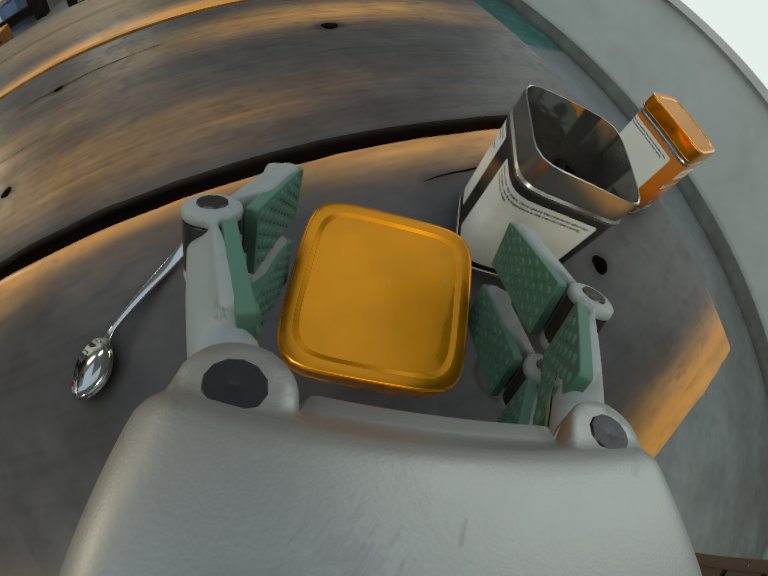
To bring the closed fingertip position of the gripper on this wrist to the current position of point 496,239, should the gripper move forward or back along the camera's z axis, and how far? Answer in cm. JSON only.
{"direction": "forward", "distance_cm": 7.7}

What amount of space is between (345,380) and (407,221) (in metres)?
0.075

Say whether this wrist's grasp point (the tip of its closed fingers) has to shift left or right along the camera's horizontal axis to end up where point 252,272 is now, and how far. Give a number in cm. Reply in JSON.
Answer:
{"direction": "left", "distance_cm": 4.0}

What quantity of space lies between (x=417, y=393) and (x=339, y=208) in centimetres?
8.5

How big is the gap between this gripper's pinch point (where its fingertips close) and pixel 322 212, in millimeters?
44

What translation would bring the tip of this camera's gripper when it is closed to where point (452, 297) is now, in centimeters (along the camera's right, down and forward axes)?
(2.5, 1.3, 1.9)

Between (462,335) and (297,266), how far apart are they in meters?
0.073

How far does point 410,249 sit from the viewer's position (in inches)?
5.98

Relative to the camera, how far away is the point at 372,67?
0.320 metres

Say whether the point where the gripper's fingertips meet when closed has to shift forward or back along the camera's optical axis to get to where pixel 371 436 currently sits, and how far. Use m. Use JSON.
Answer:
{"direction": "back", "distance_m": 0.092}

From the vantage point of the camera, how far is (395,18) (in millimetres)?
379

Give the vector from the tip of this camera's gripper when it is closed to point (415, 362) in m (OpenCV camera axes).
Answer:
(0.008, 0.038, 0.006)

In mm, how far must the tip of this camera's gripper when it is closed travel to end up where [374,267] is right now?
18

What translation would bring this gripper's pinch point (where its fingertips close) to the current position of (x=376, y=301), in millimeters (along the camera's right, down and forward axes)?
(-7, 14, 11)

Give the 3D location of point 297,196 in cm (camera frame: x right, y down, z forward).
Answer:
(-3.1, -3.3, 12.2)

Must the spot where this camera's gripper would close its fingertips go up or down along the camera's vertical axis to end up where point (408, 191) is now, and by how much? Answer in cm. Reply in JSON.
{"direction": "up", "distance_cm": 6.6}

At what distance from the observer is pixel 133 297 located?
0.194m

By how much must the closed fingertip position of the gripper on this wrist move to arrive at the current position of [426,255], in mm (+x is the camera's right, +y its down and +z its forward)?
(15, -6, 24)

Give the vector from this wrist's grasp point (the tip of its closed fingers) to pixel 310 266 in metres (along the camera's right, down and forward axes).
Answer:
(-0.034, 0.000, 0.011)

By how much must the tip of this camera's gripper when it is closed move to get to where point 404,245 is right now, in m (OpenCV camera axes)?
(0.005, -0.010, 0.023)
